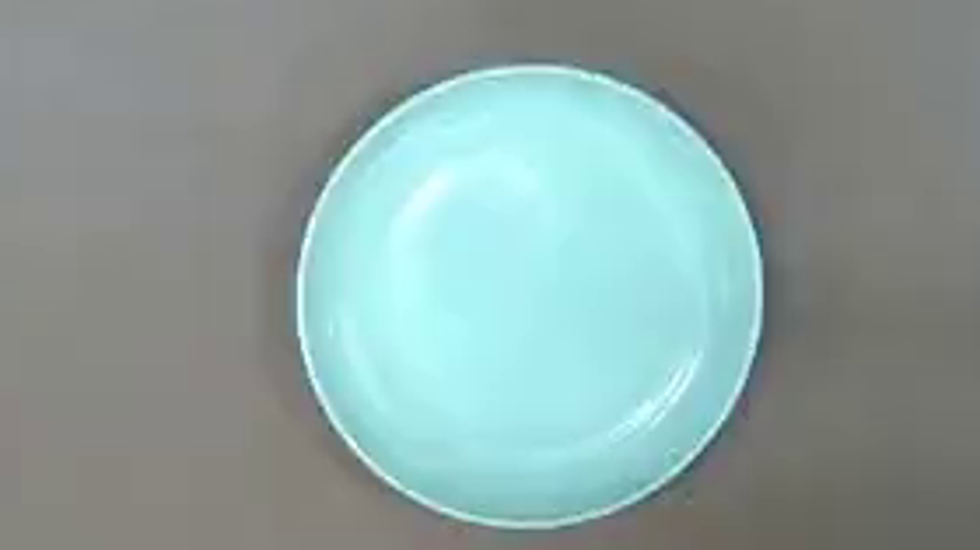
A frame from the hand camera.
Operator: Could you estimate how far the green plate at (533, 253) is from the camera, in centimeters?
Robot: 60 cm.
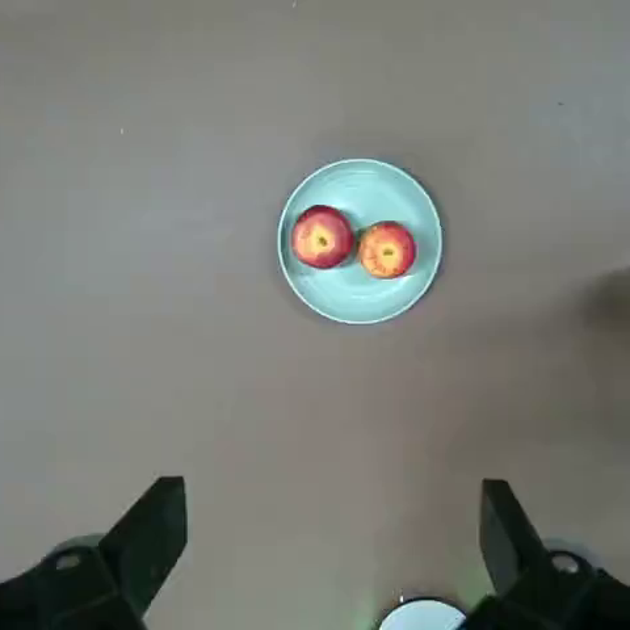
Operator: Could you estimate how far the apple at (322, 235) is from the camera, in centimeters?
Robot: 57 cm.
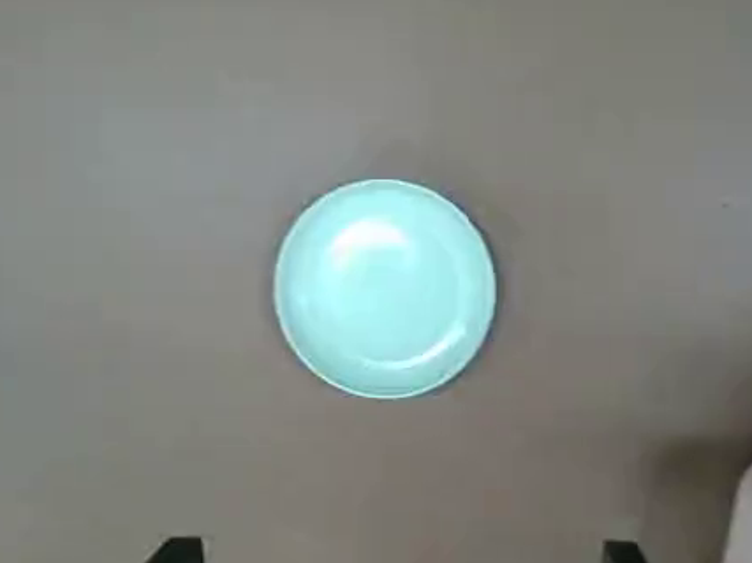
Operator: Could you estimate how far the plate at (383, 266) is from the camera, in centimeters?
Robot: 64 cm.
